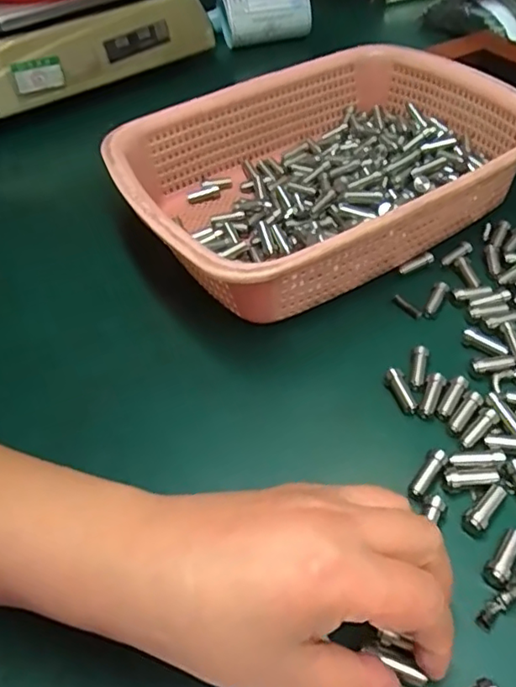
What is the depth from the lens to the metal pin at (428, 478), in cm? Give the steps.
Edges: (443, 450), (412, 499)
Physical size across the line of sight ≈ 2.9 cm
Size in pixels = √((443 - 412)² + (499 - 450)²) = 58 px
Focal length ≈ 580 px
Distance from the camera = focal length · physical size / size in pixels = 580 · 2.9 / 58 = 29.0 cm
